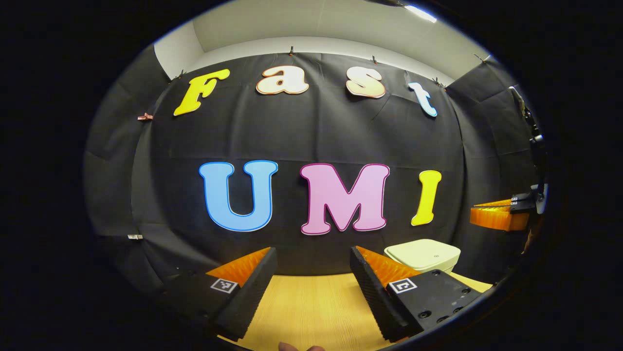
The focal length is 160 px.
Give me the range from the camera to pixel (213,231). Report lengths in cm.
Pixel (213,231) sits about 56.0 cm away.
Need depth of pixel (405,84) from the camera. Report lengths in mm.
Somewhere near 595 mm.
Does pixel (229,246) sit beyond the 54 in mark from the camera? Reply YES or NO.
NO.
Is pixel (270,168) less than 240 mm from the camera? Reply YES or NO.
NO.
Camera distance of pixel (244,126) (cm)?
56.2 cm, roughly.
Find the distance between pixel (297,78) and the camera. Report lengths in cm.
Approximately 57.1 cm.
